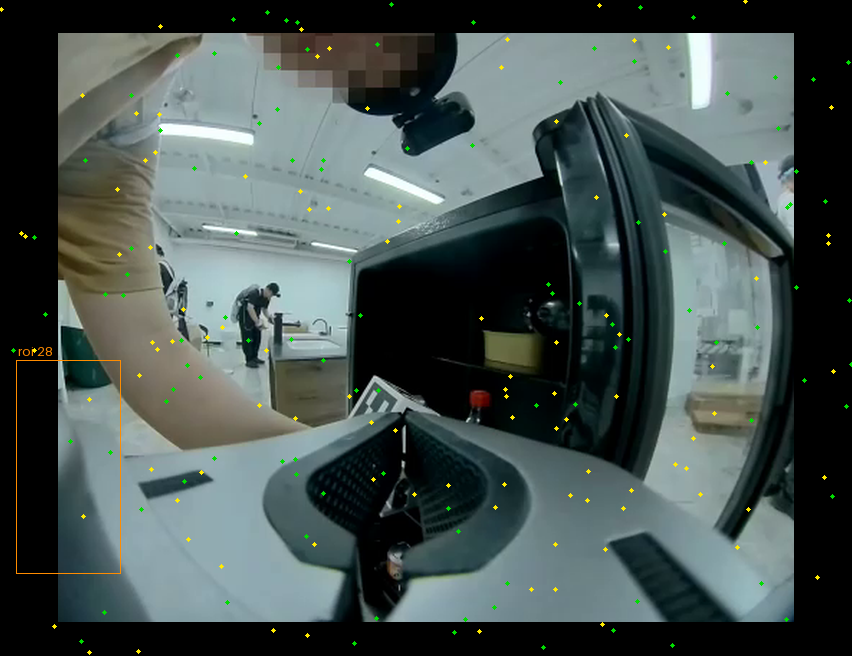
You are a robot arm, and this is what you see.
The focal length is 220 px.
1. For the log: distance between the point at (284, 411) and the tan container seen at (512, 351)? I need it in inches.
33.7 in
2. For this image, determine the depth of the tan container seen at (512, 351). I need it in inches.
12.2 in
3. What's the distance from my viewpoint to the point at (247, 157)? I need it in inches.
64.8 in
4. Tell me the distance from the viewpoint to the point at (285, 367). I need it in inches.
28.7 in
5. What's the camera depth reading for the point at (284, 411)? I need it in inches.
29.0 in
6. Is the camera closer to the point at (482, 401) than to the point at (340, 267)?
Yes
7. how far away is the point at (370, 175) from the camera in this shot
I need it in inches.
78.3 in
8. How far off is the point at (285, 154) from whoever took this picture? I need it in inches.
70.3 in
